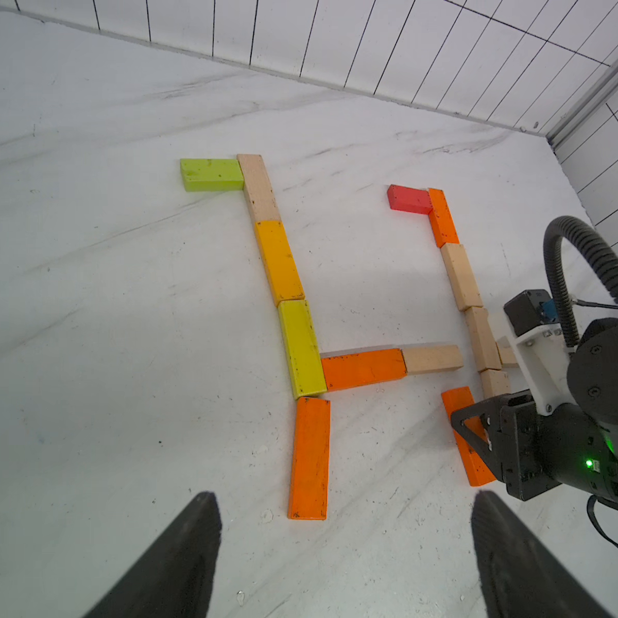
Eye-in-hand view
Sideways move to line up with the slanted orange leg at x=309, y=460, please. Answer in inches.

left 0.9

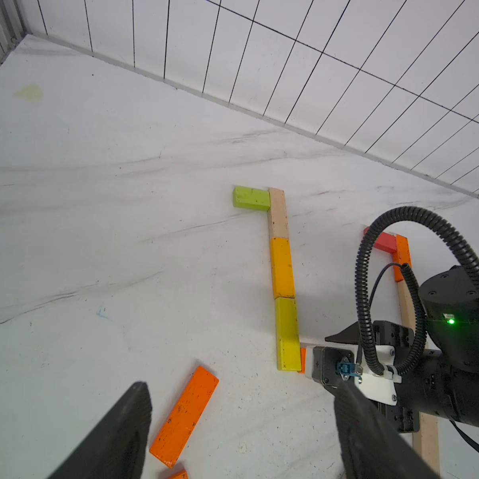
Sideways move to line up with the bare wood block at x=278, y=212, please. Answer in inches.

right 2.8

